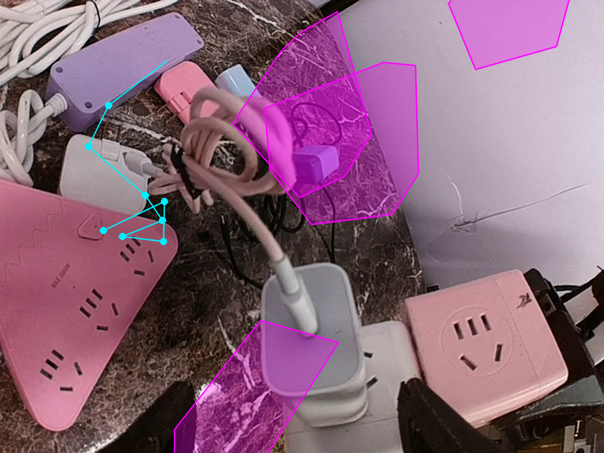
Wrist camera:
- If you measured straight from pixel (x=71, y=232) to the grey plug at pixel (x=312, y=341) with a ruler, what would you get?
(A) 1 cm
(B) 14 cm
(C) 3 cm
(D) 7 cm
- B
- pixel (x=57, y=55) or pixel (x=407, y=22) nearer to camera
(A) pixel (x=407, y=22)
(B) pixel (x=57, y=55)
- B
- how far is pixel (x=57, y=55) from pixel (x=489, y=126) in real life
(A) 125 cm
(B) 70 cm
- B
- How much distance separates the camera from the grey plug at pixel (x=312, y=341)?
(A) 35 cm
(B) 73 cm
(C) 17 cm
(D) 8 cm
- D
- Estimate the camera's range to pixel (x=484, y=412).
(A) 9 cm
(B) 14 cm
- A
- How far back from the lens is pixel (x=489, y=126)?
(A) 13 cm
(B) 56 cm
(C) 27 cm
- B
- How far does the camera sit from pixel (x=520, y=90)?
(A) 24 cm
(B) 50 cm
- B
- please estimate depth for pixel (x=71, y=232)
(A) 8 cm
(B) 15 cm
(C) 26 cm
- B
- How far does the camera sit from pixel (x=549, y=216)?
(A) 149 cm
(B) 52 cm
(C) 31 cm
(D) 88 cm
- B
